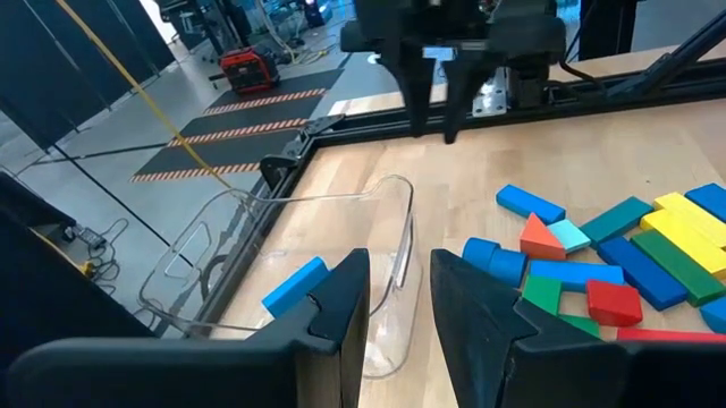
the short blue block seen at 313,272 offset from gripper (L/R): 0.066 m left
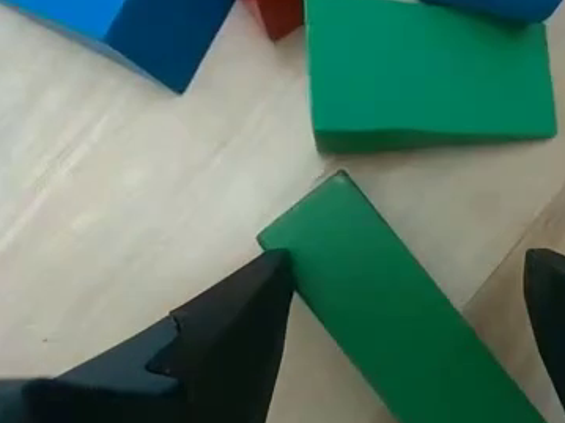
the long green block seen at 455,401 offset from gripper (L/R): 0.010 m right
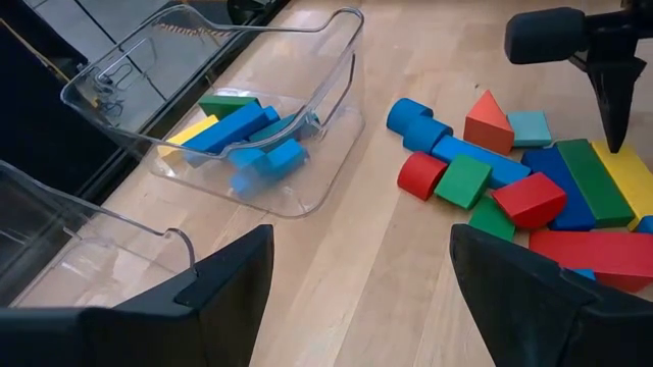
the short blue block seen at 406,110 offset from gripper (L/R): 0.062 m right
